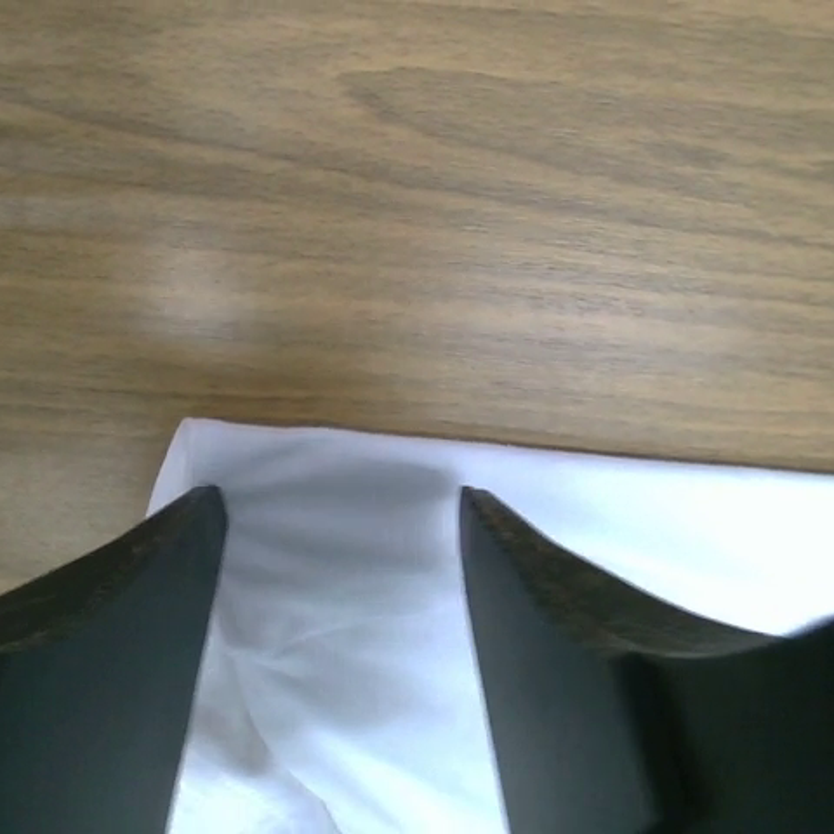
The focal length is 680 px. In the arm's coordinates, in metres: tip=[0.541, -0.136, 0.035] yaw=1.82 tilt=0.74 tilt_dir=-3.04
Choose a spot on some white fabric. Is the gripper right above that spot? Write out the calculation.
White fabric: at (339, 713)
Spot straight below the gripper: (334, 485)
Gap right in the picture ≈ 0.000 m
Gap up in the picture ≈ -0.060 m
Picture right, in the arm's axes = (cos(yaw), sin(yaw)) = (cos(1.82), sin(1.82)) = (-0.247, 0.969)
Picture up, in the arm's axes = (-sin(yaw), cos(yaw)) = (-0.969, -0.247)
Move = gap right × picture right + gap up × picture up = 0.000 × (-0.247, 0.969) + (-0.060) × (-0.969, -0.247) = (0.058, 0.015) m
Target = tip + move = (0.541, -0.136) + (0.058, 0.015) = (0.599, -0.121) m
Length of the move = √(0.058² + 0.015²) = 0.060 m
Lined up (within 0.02 m)? 0.060 ≥ 0.02, so no
